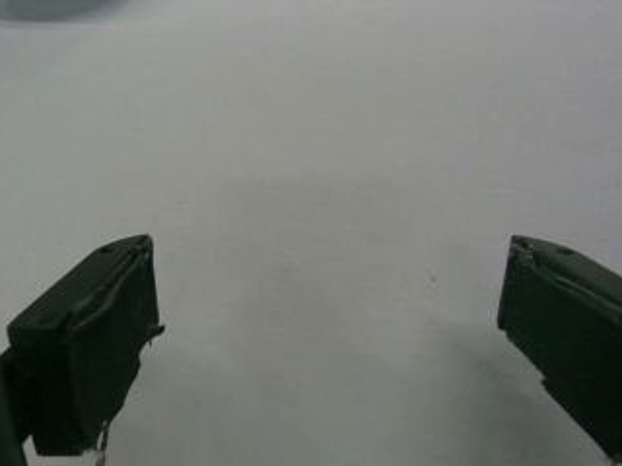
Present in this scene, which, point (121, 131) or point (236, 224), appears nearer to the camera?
point (236, 224)

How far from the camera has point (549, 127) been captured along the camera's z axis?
167mm

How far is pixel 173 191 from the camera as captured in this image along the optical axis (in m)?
0.158

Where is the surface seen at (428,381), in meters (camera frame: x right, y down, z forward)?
(0.031, 0.040, 0.115)

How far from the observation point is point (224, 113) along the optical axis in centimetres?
18.4

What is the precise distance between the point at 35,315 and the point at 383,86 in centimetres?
16.5

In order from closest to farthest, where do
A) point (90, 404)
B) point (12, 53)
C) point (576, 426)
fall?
point (90, 404) → point (576, 426) → point (12, 53)

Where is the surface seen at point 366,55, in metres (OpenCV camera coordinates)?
(0.026, -0.085, 0.203)

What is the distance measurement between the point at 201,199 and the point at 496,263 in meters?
0.103

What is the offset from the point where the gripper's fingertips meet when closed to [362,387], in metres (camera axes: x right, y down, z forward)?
(0.010, 0.035, 0.002)

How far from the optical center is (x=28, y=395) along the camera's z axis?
6.1cm

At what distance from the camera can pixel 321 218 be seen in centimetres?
14.7

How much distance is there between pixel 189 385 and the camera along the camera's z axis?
0.383 ft

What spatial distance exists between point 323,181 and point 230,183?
3.5 centimetres

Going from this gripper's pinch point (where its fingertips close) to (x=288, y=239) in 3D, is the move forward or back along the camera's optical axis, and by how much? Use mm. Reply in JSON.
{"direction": "forward", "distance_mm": 30}

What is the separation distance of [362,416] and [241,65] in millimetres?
168

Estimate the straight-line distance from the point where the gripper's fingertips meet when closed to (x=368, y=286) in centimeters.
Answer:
2.6

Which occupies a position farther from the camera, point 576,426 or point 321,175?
point 321,175

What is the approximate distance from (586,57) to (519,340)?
6.45 inches

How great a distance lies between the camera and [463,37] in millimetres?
206

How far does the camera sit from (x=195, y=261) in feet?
0.459

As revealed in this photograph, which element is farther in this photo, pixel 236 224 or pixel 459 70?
pixel 459 70

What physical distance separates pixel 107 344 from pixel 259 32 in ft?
0.649

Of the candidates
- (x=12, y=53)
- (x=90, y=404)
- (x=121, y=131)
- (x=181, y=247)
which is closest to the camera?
(x=90, y=404)

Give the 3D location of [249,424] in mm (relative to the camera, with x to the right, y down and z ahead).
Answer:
(-16, 51, 111)

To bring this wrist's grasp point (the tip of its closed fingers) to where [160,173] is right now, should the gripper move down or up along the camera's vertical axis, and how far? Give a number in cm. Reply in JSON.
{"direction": "up", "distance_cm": 3.0}

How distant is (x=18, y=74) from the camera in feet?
0.710
